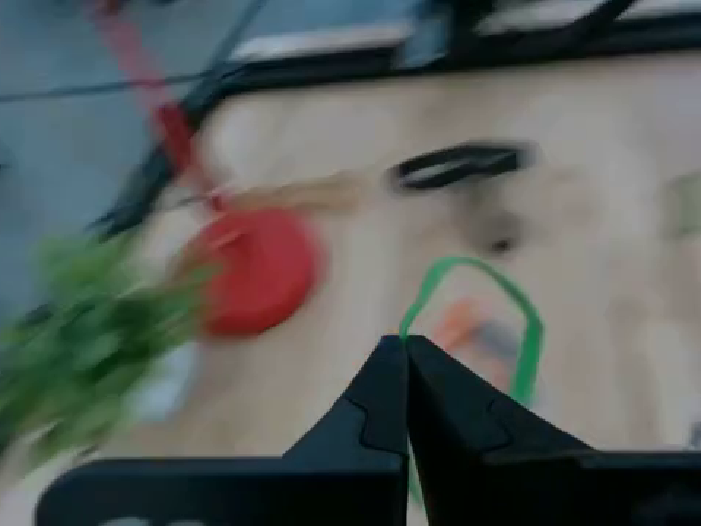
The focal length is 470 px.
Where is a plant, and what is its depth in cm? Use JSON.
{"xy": [83, 351], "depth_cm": 28.0}
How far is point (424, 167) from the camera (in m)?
0.509
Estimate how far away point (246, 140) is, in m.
0.634
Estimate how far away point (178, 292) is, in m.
0.321
